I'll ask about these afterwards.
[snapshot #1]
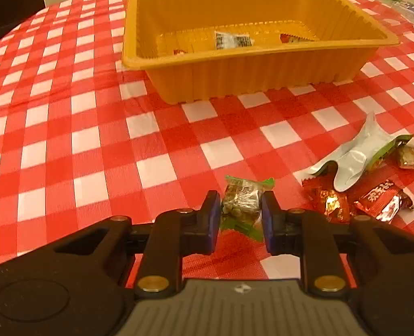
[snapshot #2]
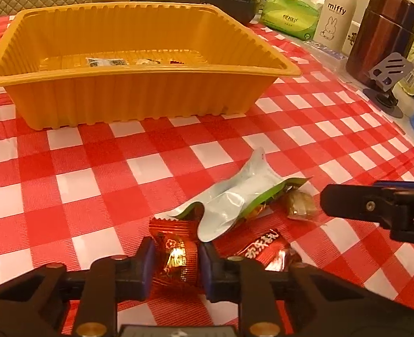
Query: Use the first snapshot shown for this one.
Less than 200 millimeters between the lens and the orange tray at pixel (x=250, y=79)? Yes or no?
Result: No.
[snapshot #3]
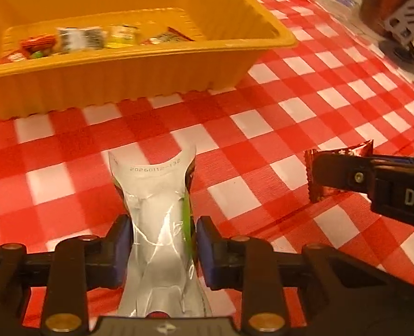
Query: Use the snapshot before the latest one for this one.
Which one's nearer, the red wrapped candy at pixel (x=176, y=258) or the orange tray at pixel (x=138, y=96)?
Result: The red wrapped candy.
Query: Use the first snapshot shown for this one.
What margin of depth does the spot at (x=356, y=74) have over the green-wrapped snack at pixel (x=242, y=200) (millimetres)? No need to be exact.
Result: About 159 millimeters.
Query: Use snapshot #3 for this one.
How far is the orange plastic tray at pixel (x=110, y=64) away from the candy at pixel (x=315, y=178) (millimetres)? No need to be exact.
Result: About 153 millimeters.
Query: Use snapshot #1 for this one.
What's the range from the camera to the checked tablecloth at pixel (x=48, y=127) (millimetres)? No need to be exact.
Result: About 269 millimeters.
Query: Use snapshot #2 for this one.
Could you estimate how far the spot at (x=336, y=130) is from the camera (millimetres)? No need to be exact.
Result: About 326 millimeters.
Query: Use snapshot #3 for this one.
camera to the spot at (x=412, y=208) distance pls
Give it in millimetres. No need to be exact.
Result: About 113 millimeters.
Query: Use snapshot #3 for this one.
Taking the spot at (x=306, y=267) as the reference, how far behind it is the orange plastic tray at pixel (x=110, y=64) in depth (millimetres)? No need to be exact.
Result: About 128 millimeters.
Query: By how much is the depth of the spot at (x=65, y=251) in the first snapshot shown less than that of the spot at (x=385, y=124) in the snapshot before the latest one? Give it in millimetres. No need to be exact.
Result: 298 millimeters.
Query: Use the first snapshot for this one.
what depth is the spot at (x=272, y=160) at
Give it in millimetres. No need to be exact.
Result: About 236 millimeters.
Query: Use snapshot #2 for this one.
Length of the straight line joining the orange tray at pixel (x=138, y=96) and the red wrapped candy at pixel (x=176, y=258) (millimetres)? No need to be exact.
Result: About 142 millimeters.
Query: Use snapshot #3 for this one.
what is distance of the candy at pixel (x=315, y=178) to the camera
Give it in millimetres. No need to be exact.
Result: About 206 millimeters.
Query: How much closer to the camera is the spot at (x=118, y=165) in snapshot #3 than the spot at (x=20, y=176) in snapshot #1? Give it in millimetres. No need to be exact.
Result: 61 millimeters.
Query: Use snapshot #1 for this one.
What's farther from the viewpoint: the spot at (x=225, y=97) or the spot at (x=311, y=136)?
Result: The spot at (x=225, y=97).
